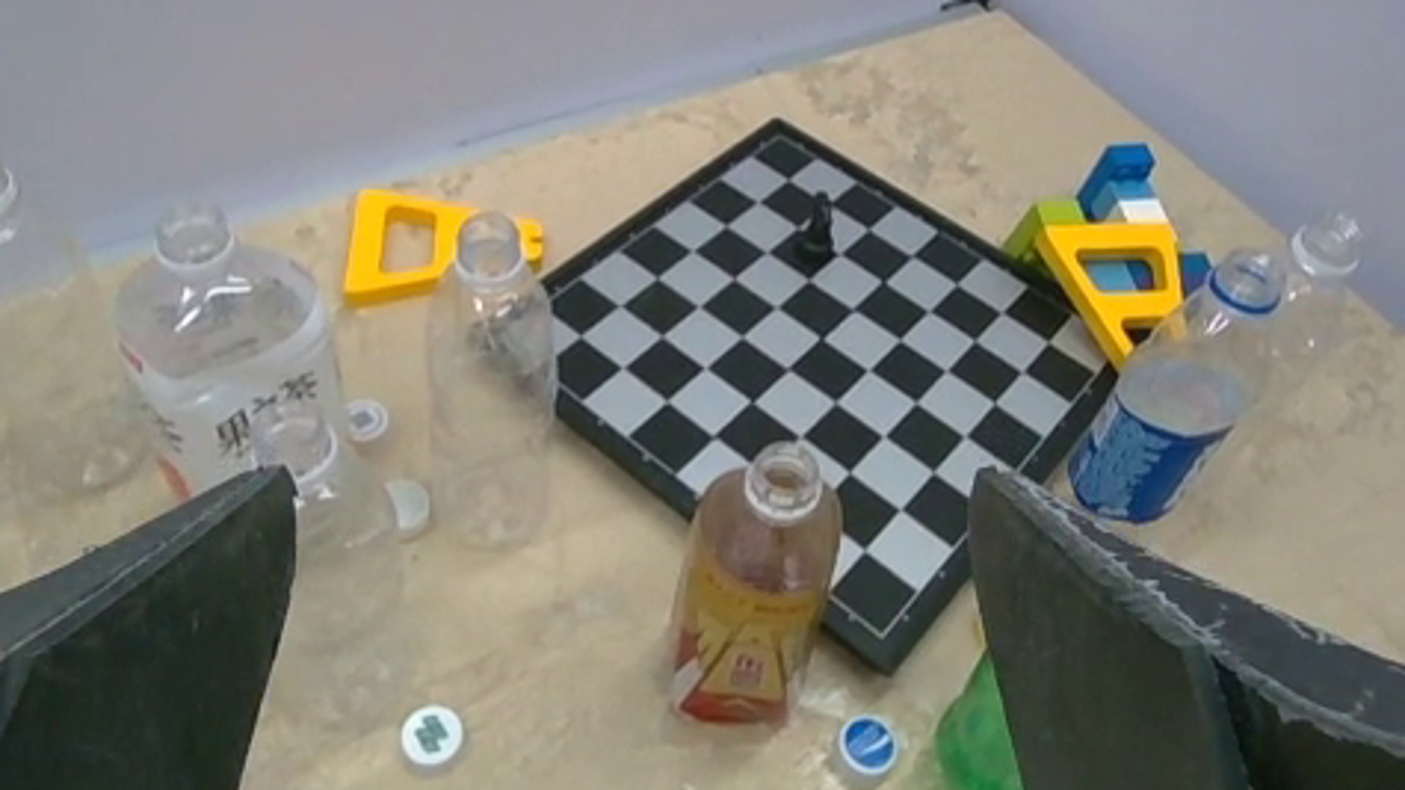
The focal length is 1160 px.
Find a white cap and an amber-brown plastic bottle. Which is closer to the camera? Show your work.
White cap: at (433, 729), depth ≈ 54.6 cm
Amber-brown plastic bottle: at (764, 542), depth ≈ 46.8 cm
Compare the depths: 46.8 < 54.6
Closer: amber-brown plastic bottle
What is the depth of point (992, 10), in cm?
111.2
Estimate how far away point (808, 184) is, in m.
0.828
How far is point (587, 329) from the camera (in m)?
0.712
